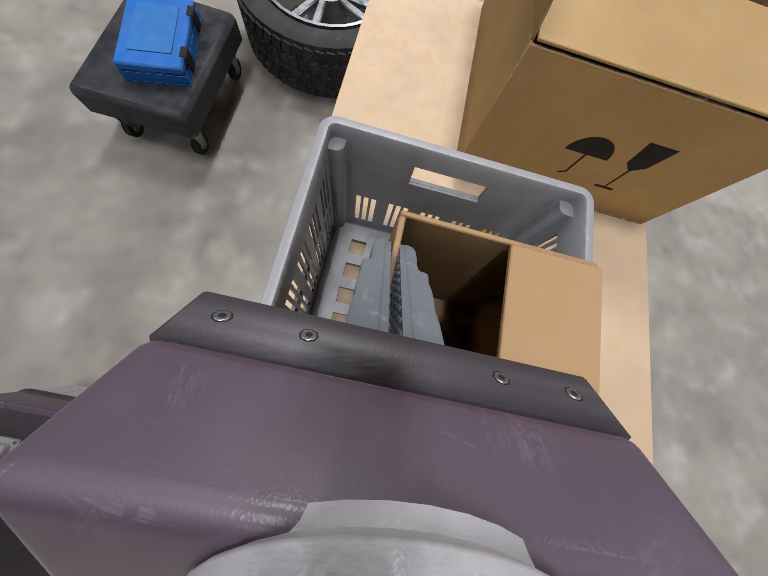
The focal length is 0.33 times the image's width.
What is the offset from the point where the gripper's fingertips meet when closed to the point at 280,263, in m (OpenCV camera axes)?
(-0.093, -0.002, 0.055)

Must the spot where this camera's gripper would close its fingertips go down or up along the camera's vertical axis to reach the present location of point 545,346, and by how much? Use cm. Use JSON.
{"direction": "down", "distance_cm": 5.3}

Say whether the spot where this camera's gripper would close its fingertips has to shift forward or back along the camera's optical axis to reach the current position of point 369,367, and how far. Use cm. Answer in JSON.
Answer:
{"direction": "back", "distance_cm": 12.0}

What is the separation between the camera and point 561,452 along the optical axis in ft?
0.18

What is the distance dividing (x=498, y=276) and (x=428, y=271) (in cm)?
6.1

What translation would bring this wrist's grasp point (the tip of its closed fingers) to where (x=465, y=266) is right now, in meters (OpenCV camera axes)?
(0.062, 0.001, 0.044)

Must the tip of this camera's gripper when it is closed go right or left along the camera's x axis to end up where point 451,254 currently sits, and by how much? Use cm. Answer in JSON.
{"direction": "right", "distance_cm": 4.7}

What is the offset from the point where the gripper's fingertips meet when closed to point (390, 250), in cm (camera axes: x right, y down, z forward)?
(-0.1, -0.3, -2.0)

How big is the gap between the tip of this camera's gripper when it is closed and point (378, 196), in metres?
0.23

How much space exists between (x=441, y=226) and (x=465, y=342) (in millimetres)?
213

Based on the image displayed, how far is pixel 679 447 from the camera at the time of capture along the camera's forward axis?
97.9 centimetres

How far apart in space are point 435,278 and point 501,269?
70 millimetres

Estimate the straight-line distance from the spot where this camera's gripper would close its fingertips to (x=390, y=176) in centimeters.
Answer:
19.5

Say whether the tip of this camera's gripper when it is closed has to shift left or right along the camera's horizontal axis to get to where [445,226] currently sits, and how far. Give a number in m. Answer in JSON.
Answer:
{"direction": "right", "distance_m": 0.034}

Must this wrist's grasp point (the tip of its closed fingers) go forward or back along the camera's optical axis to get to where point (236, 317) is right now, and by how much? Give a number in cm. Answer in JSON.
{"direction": "back", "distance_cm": 11.7}

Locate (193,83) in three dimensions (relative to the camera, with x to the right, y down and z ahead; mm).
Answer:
(-555, -595, 816)

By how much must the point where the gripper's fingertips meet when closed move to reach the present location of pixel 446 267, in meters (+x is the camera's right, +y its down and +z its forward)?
(0.049, 0.001, 0.056)

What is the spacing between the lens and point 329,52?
36.40 inches

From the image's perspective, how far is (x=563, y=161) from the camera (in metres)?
0.47

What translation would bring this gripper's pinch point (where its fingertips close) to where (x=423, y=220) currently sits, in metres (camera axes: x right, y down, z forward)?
(0.020, -0.023, -0.012)
